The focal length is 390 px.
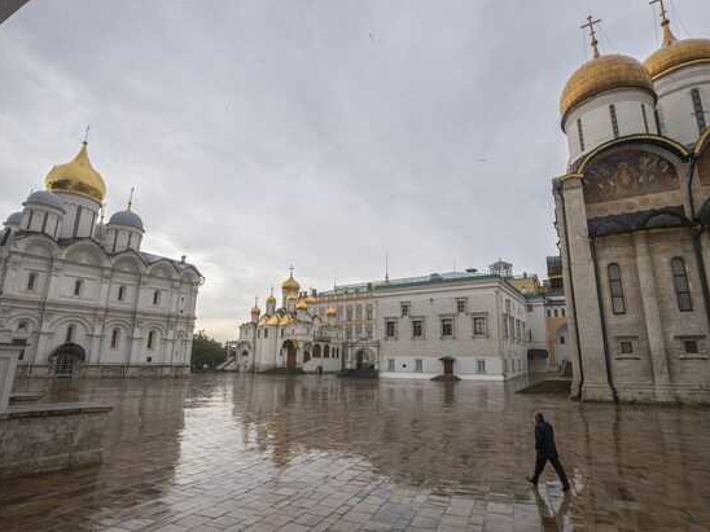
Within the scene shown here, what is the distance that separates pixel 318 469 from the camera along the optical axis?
19.2 feet

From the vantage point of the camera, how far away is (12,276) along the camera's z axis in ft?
86.3

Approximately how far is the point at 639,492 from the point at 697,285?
509 inches

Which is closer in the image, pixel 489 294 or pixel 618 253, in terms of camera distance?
pixel 618 253

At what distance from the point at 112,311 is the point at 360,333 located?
28.3m

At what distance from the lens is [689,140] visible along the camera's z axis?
66.6 feet

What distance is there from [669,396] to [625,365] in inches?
61.5

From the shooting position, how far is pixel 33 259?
27.5 meters

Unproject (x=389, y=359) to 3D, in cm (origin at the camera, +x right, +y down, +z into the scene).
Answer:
(296, 799, 3338)

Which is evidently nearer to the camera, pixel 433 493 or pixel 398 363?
pixel 433 493

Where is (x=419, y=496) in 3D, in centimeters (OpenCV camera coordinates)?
(78, 279, 471)

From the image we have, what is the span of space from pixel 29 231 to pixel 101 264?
16.1ft

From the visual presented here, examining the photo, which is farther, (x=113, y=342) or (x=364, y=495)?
(x=113, y=342)

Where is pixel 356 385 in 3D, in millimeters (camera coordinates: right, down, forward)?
(146, 7673, 25153)

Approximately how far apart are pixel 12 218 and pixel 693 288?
48633 millimetres

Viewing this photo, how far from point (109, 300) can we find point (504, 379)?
3064cm

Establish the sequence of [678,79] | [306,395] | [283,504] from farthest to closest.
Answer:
[678,79]
[306,395]
[283,504]

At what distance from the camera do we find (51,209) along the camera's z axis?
30308 mm

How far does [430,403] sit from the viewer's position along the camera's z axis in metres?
14.6

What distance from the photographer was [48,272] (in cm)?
2818

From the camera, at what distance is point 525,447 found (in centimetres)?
730

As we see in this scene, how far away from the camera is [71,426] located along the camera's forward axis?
18.5 feet

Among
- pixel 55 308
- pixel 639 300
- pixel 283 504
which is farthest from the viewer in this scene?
pixel 55 308
